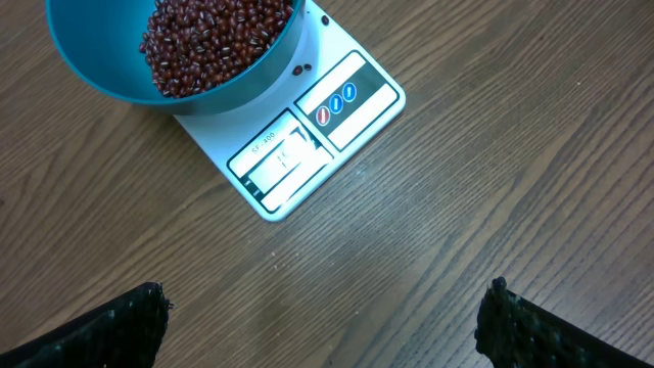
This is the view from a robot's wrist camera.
Q: Where's the white scale near (x=280, y=142) relative to the claw, left or right?
A: The white scale near (x=280, y=142)? left.
Q: Where's the blue bowl near (x=98, y=27) relative to the claw, left or right?
A: The blue bowl near (x=98, y=27)? left.
Q: From the fingertips, how far forward (along the gripper axis) is the blue bowl near (x=98, y=27)?
A: 188mm.
Q: how far in front of the tool tip is the white scale near (x=280, y=142), along the approach
A: Something like 182mm.
Q: In the robot's wrist image, does the tool tip move up or down to aim at the blue bowl near (x=98, y=27)?
A: Up, in its own frame.
